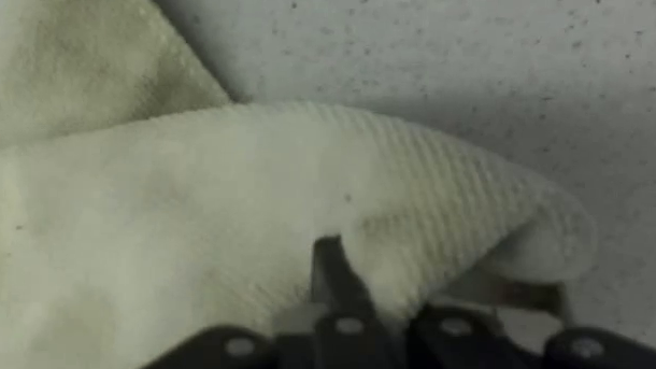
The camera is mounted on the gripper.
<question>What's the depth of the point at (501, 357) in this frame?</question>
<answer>12.3 centimeters</answer>
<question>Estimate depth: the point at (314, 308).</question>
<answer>15.5 centimeters</answer>
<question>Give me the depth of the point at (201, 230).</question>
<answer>17.8 centimeters</answer>
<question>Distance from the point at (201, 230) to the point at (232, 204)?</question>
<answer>1.0 centimeters</answer>
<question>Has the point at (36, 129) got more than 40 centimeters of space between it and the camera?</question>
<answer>No</answer>
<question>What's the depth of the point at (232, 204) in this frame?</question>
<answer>17.6 centimeters</answer>
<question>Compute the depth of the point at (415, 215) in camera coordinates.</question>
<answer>14.9 centimeters</answer>
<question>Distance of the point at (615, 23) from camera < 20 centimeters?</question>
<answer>No</answer>
